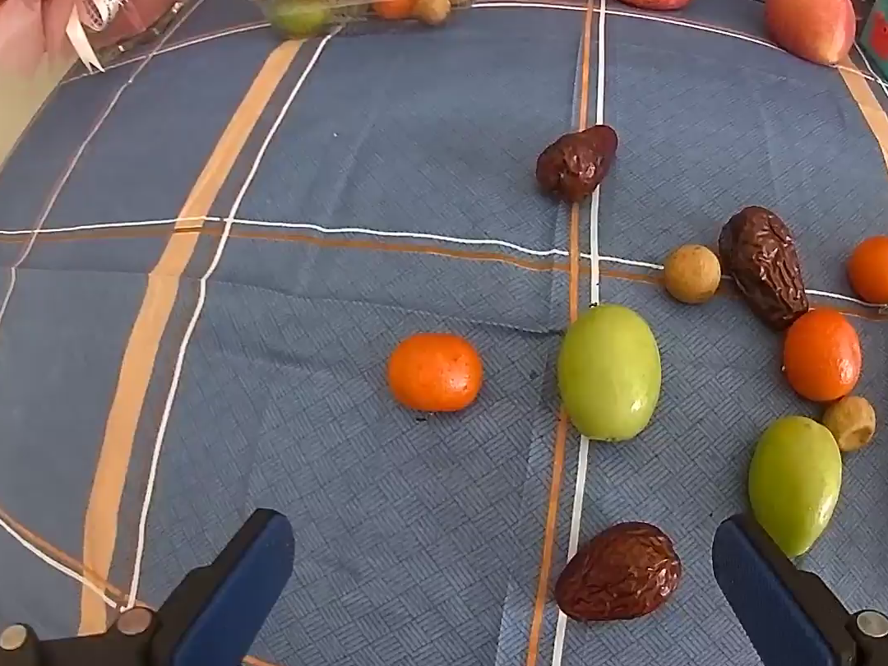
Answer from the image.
Is the wrinkled dark brown date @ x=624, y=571 down or up from the wrinkled dark brown fruit @ x=574, y=164 as it appears in the image?
Answer: down
Express, in the camera's frame, the shift needed to bring the wrinkled dark brown fruit @ x=574, y=164 to the location of the green fruit @ x=611, y=353: left/right, up/down, forward/back. (in cm) Use signs: + is right and down and forward.
Answer: (0.5, 8.7, -3.9)
Is the green fruit @ x=611, y=353 slimmer than 4.9 cm?
Answer: yes
